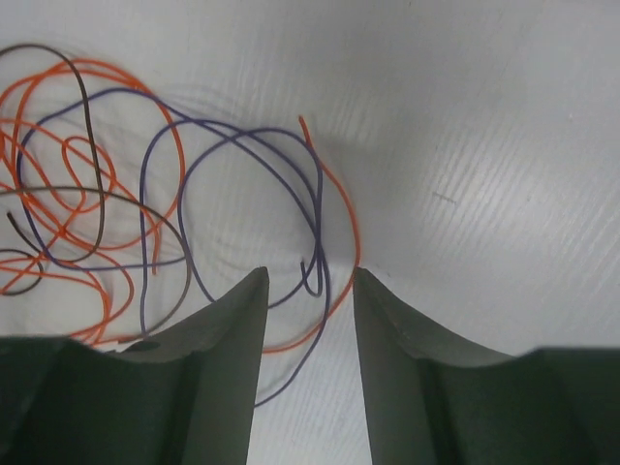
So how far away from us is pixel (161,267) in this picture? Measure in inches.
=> 8 in
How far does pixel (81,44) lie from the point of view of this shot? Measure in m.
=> 0.18 m
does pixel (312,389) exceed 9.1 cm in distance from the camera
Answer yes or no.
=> yes
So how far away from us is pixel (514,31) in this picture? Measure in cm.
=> 14 cm
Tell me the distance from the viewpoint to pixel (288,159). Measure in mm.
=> 173 mm
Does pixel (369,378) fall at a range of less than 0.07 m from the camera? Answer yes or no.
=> no
